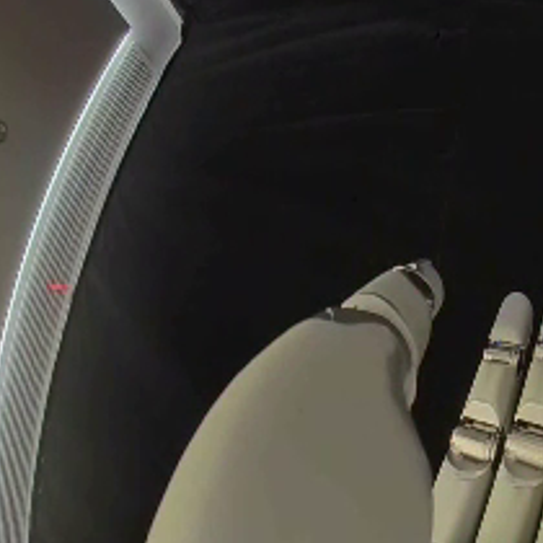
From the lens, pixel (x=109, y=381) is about 107.4 centimeters away.
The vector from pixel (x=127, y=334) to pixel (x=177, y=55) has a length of 115.0 centimeters.
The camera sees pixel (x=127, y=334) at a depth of 108.9 centimeters.
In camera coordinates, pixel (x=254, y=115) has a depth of 111.9 centimeters.
